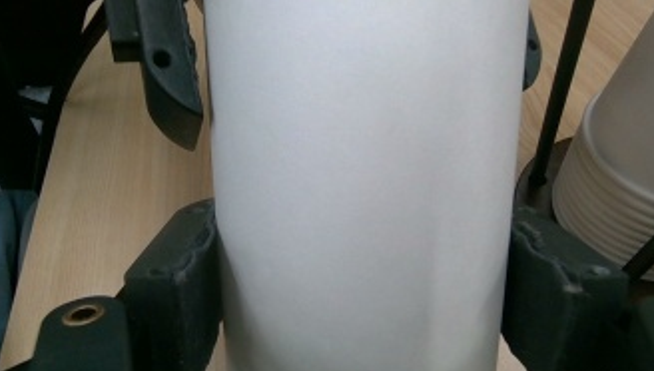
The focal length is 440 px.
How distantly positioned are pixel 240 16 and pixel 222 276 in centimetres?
4.4

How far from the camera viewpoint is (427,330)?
0.212 ft

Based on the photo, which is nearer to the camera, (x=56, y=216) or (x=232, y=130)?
(x=232, y=130)

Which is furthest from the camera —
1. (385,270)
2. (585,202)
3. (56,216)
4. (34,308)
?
(56,216)

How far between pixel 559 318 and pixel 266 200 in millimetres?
47

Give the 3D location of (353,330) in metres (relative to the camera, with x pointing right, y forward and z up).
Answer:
(0.004, 0.063, -0.021)

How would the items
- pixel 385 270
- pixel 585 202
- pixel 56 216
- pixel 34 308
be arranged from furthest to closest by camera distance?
pixel 56 216, pixel 34 308, pixel 585 202, pixel 385 270

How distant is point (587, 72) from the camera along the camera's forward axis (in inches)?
11.12

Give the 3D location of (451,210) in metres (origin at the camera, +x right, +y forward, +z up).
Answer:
(0.018, 0.062, -0.004)

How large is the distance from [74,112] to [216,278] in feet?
1.080

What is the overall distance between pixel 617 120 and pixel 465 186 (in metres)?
0.131

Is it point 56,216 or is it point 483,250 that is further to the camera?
point 56,216

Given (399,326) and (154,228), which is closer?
(399,326)

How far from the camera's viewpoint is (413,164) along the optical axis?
5.8cm

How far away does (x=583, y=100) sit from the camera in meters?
0.269

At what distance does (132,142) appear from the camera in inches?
12.12

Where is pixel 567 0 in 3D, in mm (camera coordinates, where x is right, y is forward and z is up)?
(180, 332, 138)

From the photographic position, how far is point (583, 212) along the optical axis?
0.610 ft

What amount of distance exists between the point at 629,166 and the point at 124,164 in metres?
0.283

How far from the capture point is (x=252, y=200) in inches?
2.63

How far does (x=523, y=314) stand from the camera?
7.4cm

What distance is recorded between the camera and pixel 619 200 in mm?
165
